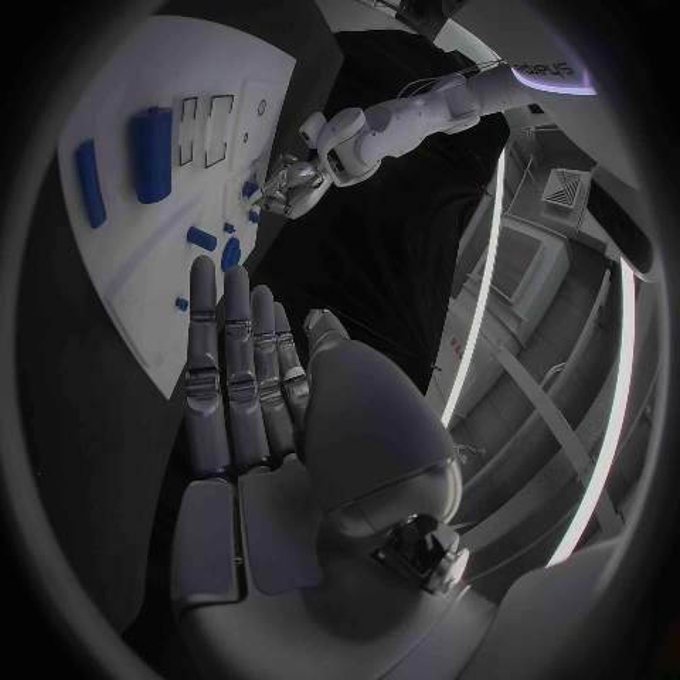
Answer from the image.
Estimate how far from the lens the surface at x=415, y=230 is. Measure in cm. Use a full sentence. The camera is separated from the surface at x=415, y=230 by 101.8 cm.
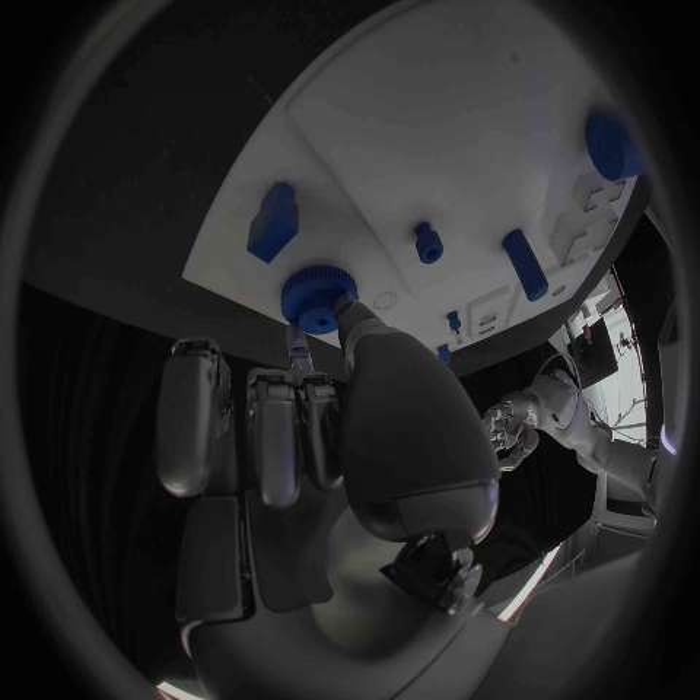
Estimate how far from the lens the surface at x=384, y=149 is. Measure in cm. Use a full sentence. The camera is separated from the surface at x=384, y=149 by 6.1 cm.
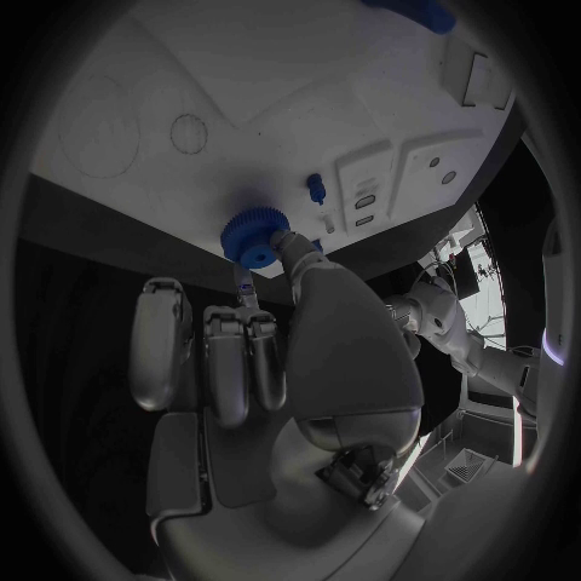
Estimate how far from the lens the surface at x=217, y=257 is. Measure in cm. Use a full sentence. The camera is separated from the surface at x=217, y=257 by 20.8 cm.
